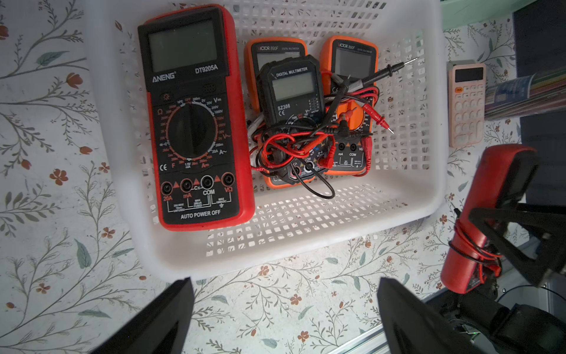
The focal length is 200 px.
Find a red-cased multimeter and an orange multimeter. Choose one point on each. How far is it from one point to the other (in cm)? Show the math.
Red-cased multimeter: at (187, 39), depth ≈ 17.5 cm
Orange multimeter: at (348, 55), depth ≈ 26.8 cm
Difference in the image plane ≈ 17.8 cm
Depth difference = 26.8 − 17.5 = 9.3 cm
Distance = √(difference in the image plane² + depth difference²) = √(17.8² + 9.3²) = 20.1 cm
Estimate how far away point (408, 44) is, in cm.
26.1
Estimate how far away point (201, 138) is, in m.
0.171
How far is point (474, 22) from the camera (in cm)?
37.8
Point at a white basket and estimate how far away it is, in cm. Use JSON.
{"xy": [297, 223], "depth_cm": 23.7}
